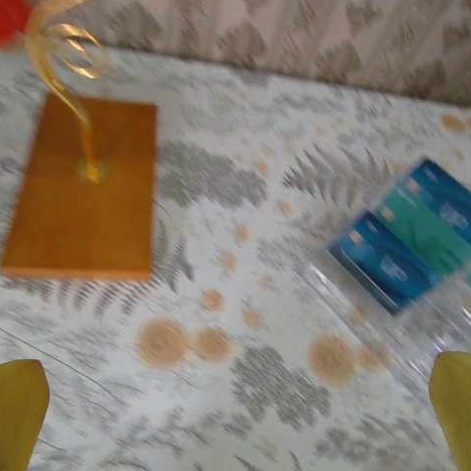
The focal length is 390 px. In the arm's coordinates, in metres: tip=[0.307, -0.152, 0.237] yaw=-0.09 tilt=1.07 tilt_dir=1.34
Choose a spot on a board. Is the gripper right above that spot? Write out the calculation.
Board: at (83, 189)
Spot straight below the gripper: (164, 455)
Offset right in the picture: about -0.094 m
Offset up in the picture: about 0.211 m
Picture right, in the arm's axes = (cos(yaw), sin(yaw)) = (cos(-0.09), sin(-0.09)) = (0.996, -0.090)
Picture up, in the arm's axes = (-sin(yaw), cos(yaw)) = (0.090, 0.996)
Move = offset right * picture right + offset up * picture up = -0.094 * (0.996, -0.090) + 0.211 * (0.090, 0.996) = (-0.075, 0.219) m
Goal = tip + move = (0.307, -0.152) + (-0.075, 0.219) = (0.232, 0.067) m
Distance to move = sqrt((-0.075)^2 + 0.219^2) = 0.231 m
Lined up (within 0.02 m)? 0.231 >= 0.02, so no
